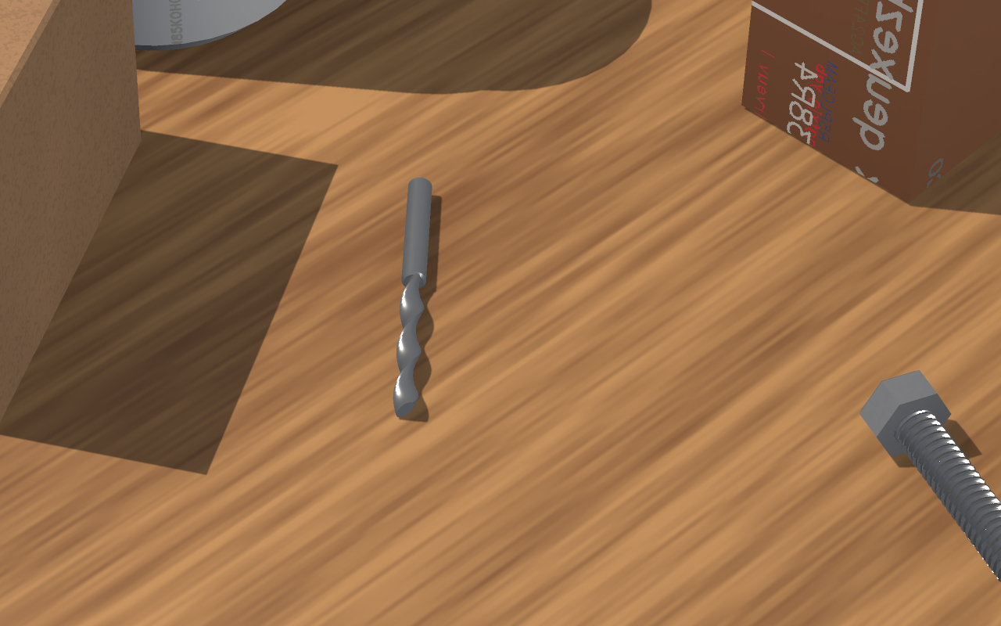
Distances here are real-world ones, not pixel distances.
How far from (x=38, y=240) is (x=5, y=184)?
0.025 metres

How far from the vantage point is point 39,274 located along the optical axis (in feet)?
1.784

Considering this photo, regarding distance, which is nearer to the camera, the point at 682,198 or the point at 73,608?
the point at 73,608

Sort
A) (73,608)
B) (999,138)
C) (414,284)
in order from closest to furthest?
(73,608) < (414,284) < (999,138)

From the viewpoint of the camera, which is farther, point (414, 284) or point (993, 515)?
point (414, 284)

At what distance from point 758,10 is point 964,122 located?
0.141ft

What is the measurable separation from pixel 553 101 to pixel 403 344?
0.076 meters

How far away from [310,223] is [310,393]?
44 mm

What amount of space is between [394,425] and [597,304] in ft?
0.154

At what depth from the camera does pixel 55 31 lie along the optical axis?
52.8 centimetres

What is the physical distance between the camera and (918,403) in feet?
1.743

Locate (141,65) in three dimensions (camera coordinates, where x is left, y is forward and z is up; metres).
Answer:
(0.069, 0.609, 0.047)

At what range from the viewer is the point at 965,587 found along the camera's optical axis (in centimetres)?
51.7

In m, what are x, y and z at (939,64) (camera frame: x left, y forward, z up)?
(-0.078, 0.566, 0.044)

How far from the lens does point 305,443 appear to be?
0.537 metres

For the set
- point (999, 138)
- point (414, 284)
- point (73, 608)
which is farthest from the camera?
point (999, 138)

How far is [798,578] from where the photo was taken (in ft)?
1.698

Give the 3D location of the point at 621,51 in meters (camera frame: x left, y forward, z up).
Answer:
(-0.023, 0.616, 0.051)

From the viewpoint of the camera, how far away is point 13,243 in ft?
1.728

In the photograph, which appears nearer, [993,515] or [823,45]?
[993,515]

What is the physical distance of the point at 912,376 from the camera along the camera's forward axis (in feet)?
1.753

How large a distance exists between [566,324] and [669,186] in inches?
1.66

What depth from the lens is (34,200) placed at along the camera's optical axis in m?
0.533
